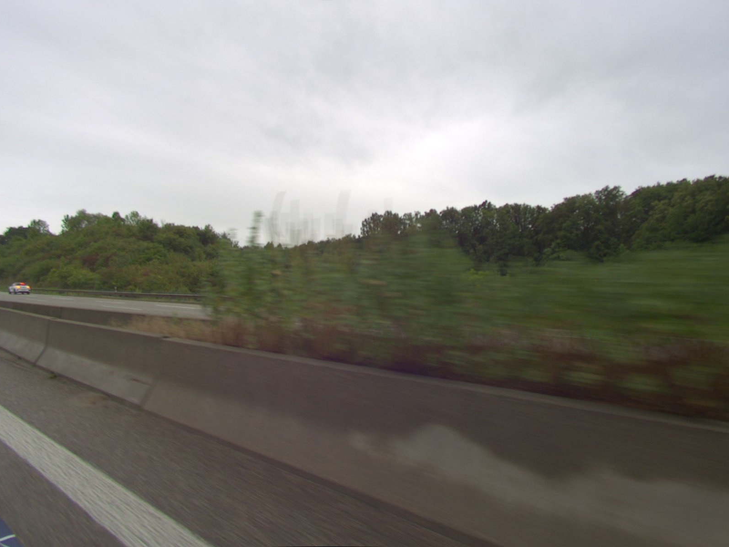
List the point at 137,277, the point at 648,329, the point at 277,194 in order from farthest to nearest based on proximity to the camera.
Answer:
the point at 137,277
the point at 277,194
the point at 648,329

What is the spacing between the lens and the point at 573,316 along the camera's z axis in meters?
2.61

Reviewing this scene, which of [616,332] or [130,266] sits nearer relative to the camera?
[616,332]

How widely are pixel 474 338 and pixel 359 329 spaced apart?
45.8ft

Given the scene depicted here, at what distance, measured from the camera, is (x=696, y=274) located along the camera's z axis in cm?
211

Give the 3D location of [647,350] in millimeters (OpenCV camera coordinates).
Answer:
(1253, 331, 2130)

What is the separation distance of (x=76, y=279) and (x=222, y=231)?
241 ft

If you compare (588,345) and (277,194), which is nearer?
(588,345)

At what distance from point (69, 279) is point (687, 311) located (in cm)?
7888

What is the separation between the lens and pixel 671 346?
2.18 metres

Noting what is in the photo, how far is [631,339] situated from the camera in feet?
7.21

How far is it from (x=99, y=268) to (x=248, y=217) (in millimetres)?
83409

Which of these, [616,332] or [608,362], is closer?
[616,332]

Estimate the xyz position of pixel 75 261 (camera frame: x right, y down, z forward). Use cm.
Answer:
(-5024, -196, 7526)

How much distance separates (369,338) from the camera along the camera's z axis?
43.8 feet

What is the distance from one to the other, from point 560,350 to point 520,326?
0.24m

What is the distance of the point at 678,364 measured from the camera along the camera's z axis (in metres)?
2.25

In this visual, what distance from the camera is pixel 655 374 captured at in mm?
2468

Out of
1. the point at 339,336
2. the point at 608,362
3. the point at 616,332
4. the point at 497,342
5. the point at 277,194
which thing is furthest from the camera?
the point at 339,336

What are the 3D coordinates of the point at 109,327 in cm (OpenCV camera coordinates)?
(-560, 116, 955)

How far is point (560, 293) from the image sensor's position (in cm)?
251

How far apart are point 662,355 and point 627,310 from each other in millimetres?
305

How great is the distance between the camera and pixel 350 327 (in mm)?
17007
